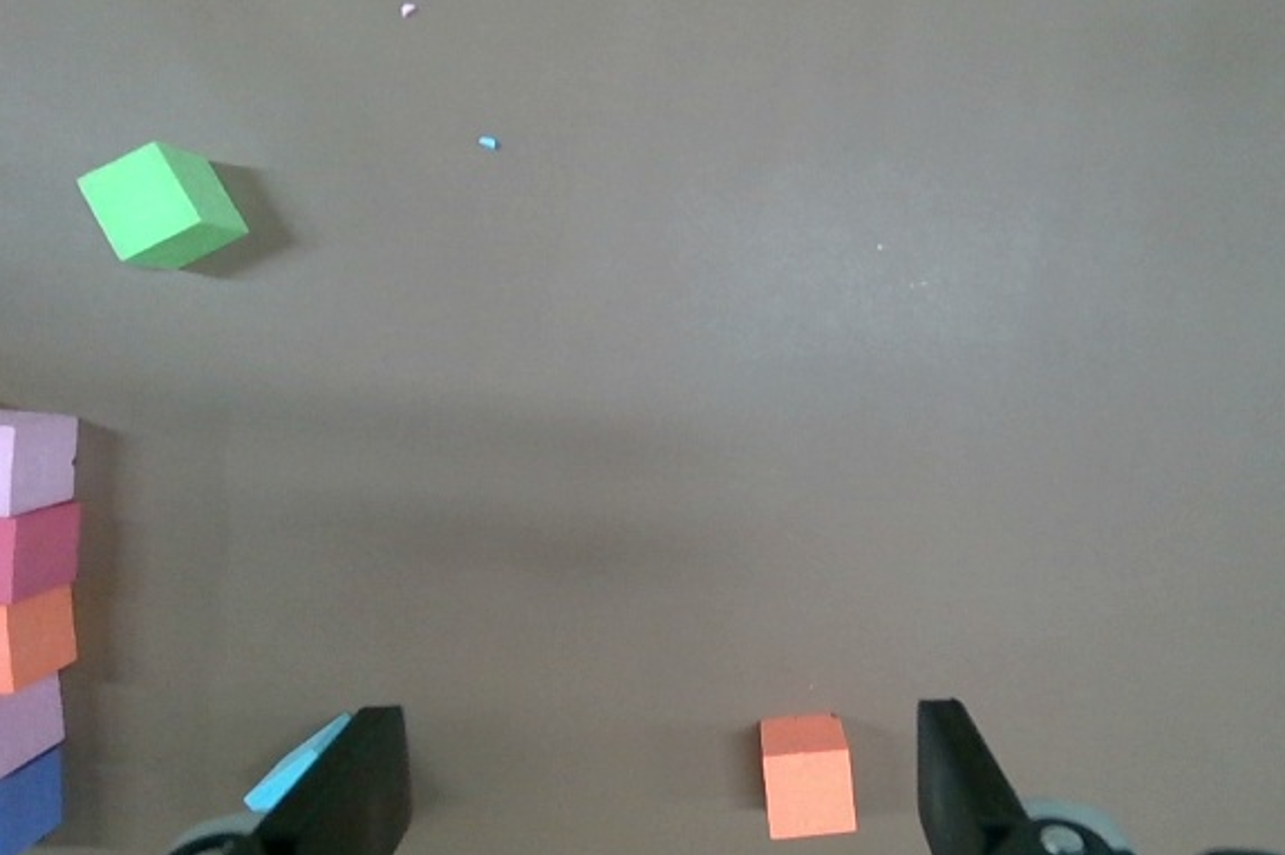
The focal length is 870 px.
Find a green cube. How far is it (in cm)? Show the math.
Position in the image: (162, 204)
Opposite edges: (105, 236), (216, 177)
Span in the image = √((216 - 105)² + (236 - 177)²) = 126 px
Actual span ≈ 7.9 cm
Depth = focal length × actual span / span in the image = 870 × 7.9 / 126 = 54.5 cm
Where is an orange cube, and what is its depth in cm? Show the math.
Position in the image: (802, 746)
Opposite edges: (802, 717), (813, 835)
Span in the image = √((813 - 802)² + (835 - 717)²) = 119 px
Actual span ≈ 7.9 cm
Depth = focal length × actual span / span in the image = 870 × 7.9 / 119 = 57.8 cm
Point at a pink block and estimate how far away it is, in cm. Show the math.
Position in the image: (36, 439)
Opposite edges: (39, 415), (39, 506)
Span in the image = 506 - 415 = 91 px
Actual span ≈ 6.4 cm
Depth = focal length × actual span / span in the image = 870 × 6.4 / 91 = 61.2 cm
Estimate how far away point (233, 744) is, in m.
0.647
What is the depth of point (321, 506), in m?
0.634
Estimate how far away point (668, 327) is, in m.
0.626
